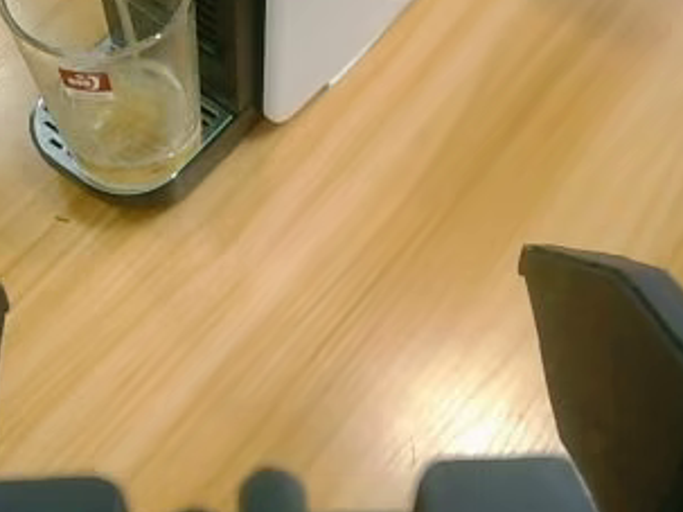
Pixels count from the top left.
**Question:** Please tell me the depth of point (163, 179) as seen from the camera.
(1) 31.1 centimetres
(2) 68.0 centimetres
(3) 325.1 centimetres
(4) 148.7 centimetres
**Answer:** 1

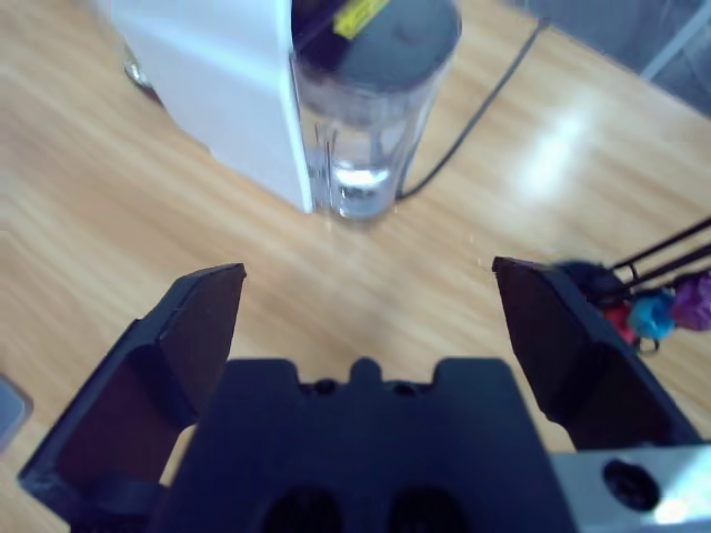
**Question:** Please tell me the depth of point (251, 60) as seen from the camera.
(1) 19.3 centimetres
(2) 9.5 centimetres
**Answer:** 1

